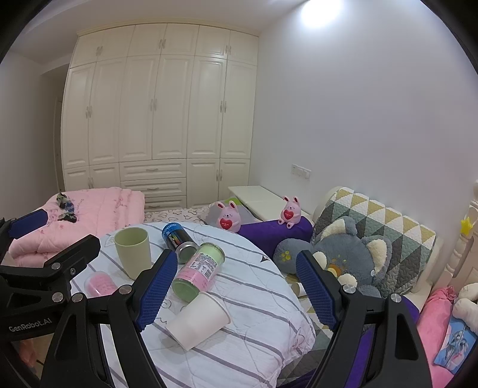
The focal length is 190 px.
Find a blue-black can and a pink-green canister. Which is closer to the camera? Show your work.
Blue-black can: pixel (176, 237), depth ~ 42.9 cm
Pink-green canister: pixel (194, 276), depth ~ 30.7 cm
Compare the depths: 30.7 < 42.9
Closer to the camera: pink-green canister
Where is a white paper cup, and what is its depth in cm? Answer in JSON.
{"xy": [203, 317], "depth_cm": 23.1}
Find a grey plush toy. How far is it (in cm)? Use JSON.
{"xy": [359, 263], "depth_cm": 59.2}
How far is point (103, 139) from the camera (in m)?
1.56
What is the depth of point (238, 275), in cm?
40.1
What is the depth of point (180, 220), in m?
1.55
